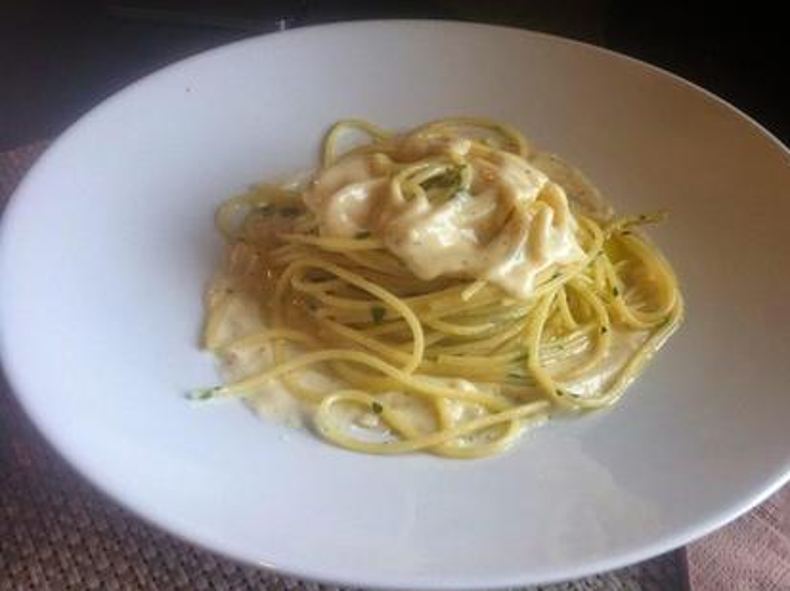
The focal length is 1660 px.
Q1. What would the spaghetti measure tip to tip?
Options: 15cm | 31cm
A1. 15cm

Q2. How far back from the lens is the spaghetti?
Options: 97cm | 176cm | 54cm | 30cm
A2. 54cm

